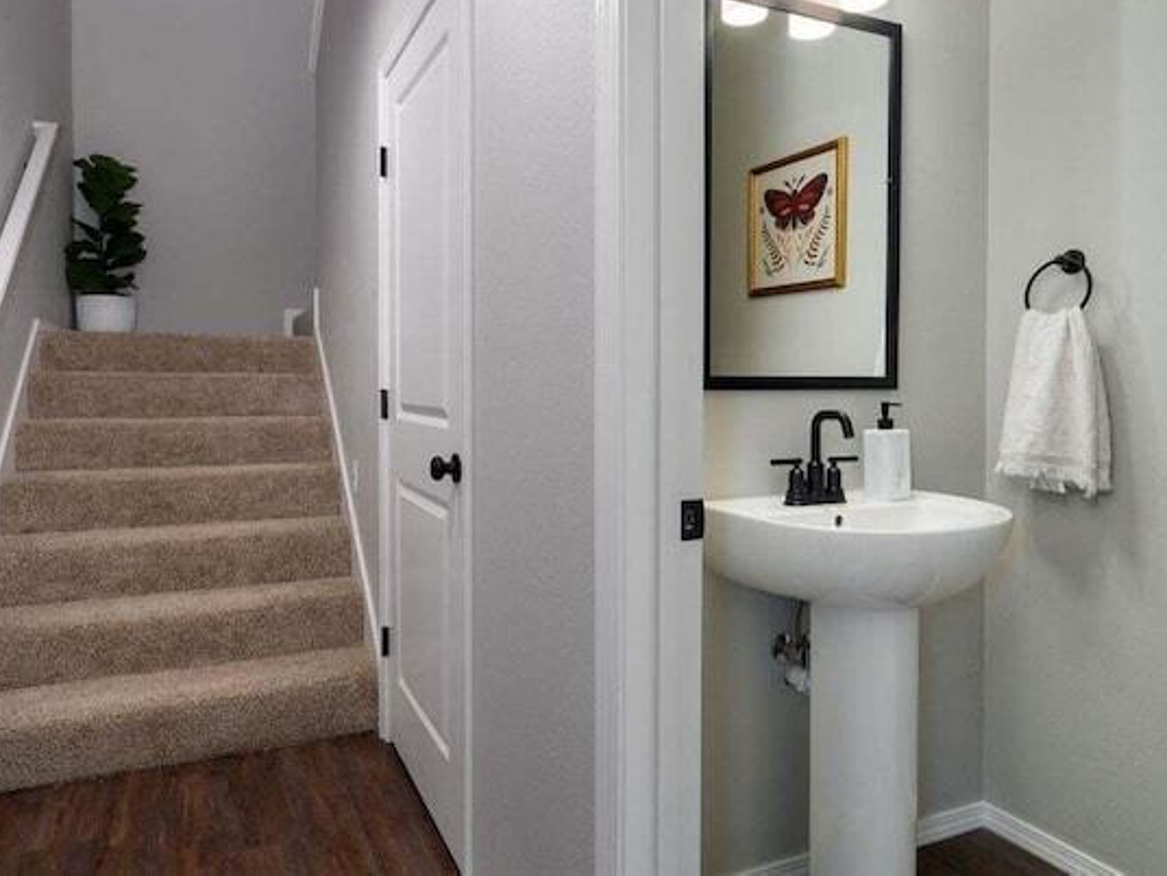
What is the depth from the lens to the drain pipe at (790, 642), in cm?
174.0
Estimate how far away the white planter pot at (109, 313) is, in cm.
396.3
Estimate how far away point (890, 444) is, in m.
1.736
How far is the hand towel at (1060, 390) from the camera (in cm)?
172.3
